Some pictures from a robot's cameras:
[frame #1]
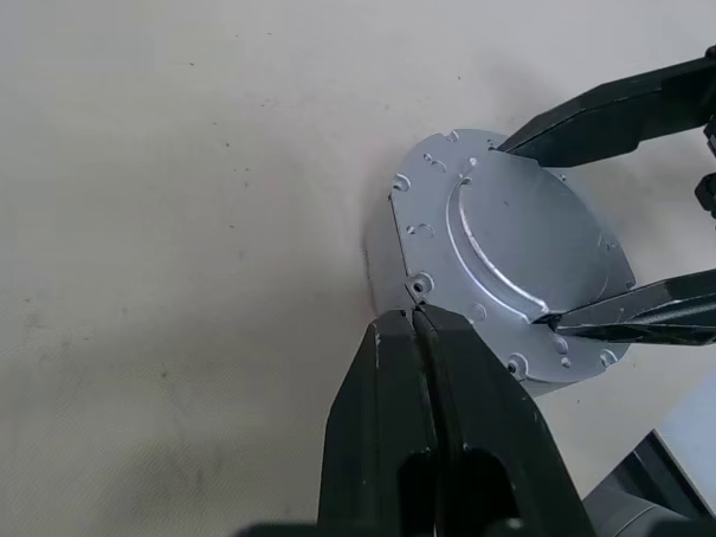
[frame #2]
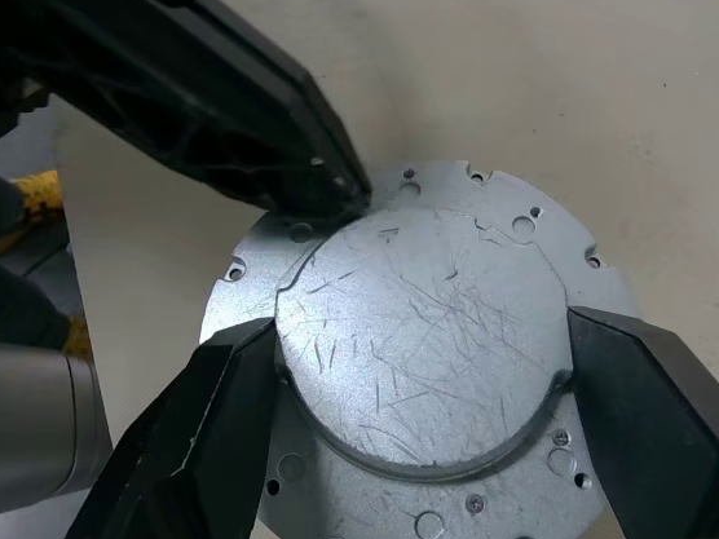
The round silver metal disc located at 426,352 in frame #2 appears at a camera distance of four inches.
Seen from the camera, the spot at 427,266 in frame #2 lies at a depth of four inches.
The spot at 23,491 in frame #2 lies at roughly eleven inches from the camera.
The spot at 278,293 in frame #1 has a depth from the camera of six inches.
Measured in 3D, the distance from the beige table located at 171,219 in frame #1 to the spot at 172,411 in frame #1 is two inches.
